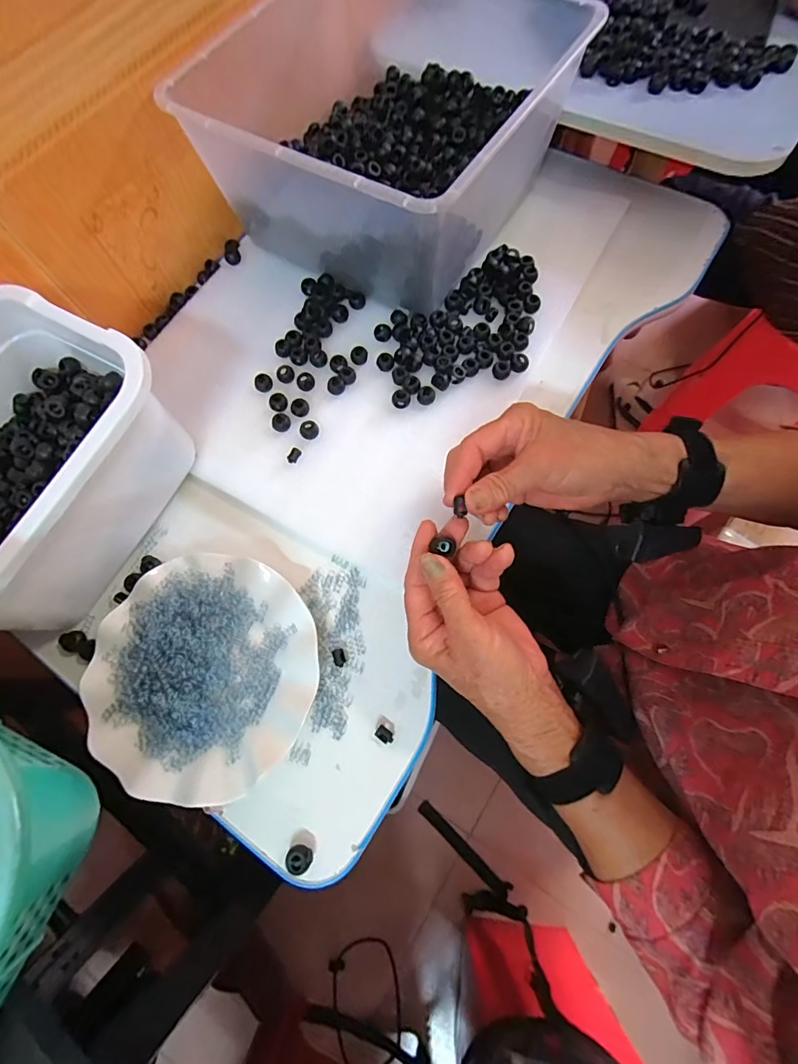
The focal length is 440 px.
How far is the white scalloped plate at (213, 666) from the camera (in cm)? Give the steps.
Edges: (198, 552), (198, 809)
Physical size ≈ 20.5 cm
Apparent size = 809 − 552 = 257 px
Depth = focal length × physical size ÷ apparent size = 440 × 20.5 ÷ 257 = 35.1 cm
